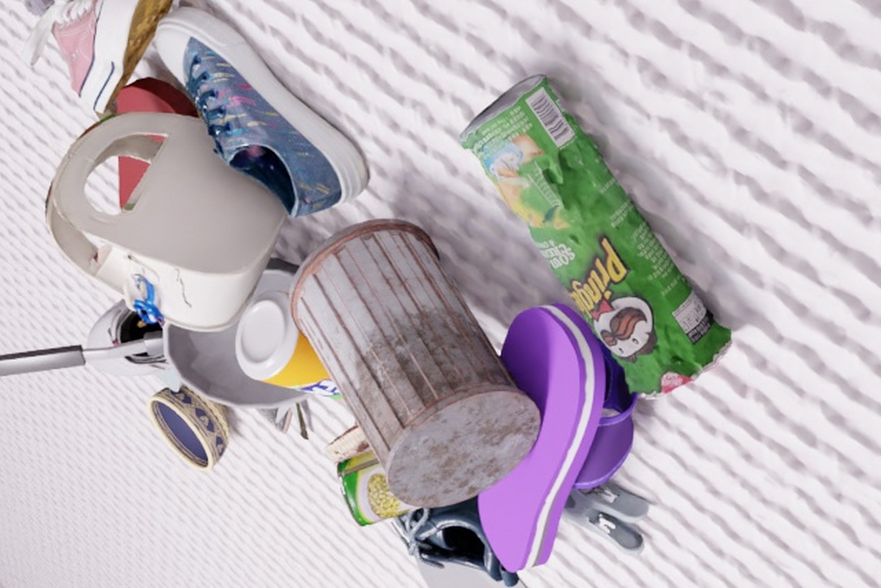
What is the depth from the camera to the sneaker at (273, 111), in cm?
106.8
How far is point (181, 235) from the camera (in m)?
1.05
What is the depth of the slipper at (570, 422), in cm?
97.9
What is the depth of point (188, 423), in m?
1.50
